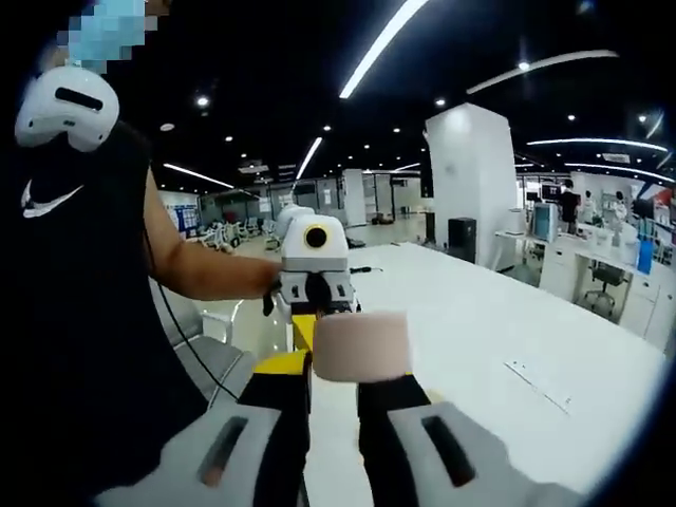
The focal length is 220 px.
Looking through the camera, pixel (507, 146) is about 2.369 m away.
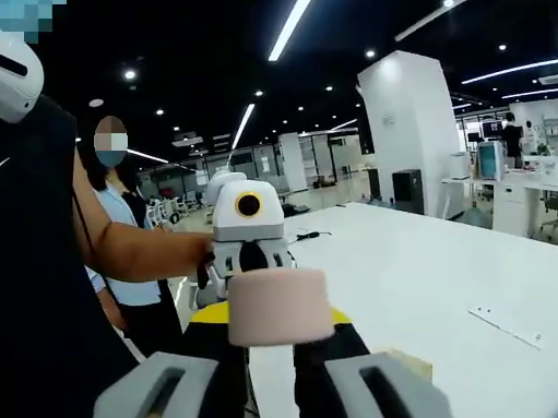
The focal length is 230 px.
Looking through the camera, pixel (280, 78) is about 3.422 m away.
